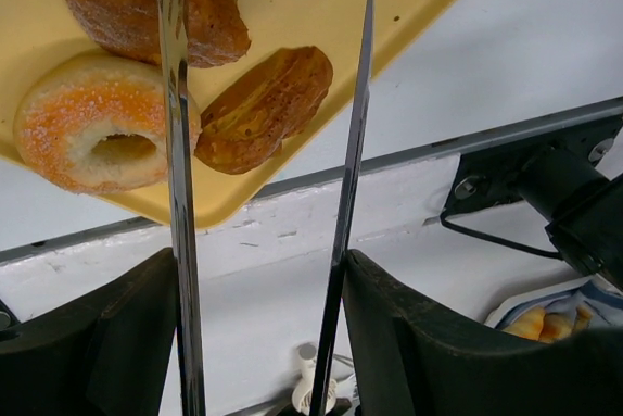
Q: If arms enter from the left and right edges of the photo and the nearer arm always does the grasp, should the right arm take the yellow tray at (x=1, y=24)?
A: No.
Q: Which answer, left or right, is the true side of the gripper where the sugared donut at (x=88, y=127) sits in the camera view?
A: Left.
